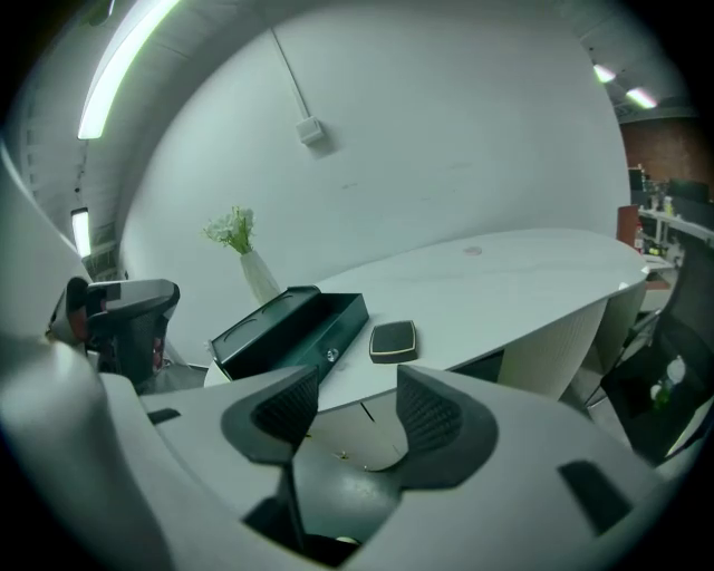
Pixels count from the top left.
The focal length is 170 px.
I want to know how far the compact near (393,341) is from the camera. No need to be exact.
9 inches

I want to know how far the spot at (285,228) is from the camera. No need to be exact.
27 inches

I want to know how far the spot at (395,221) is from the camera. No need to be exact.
24 inches

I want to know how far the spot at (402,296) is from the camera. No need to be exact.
14 inches

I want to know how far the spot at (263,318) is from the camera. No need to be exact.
13 inches

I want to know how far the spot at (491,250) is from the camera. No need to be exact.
16 inches

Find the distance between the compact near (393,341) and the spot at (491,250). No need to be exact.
16 inches

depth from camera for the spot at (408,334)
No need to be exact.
9 inches

